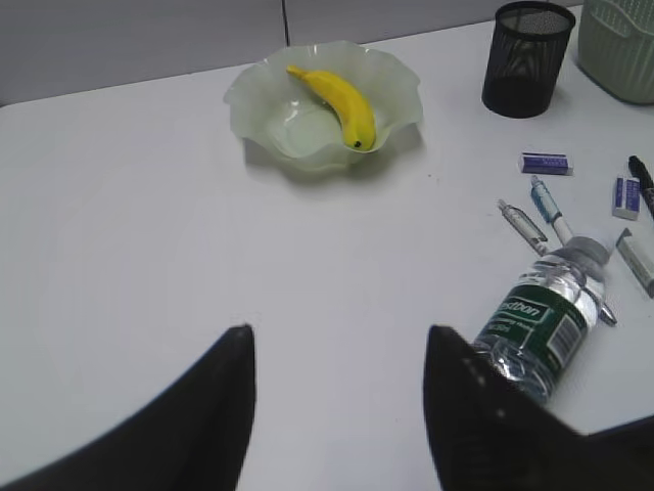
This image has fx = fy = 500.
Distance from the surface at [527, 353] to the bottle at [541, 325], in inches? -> Around 0.9 in
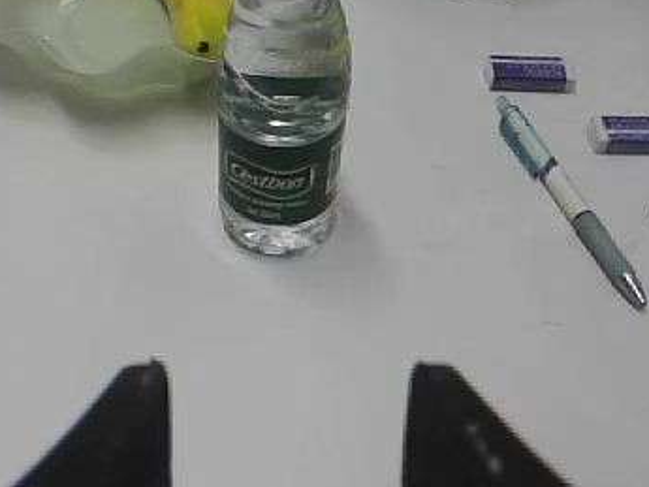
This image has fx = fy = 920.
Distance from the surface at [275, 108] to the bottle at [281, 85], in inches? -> Around 0.5 in
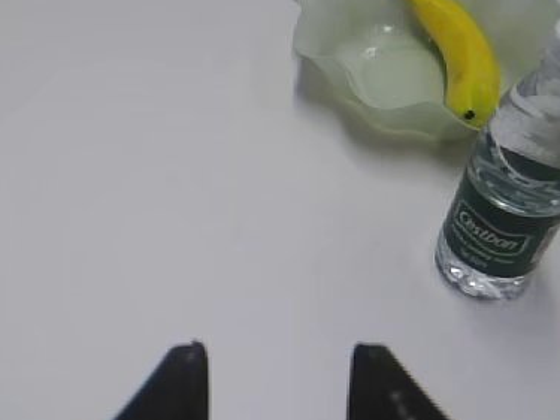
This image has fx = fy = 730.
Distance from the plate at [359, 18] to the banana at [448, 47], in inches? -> Around 3.1 in
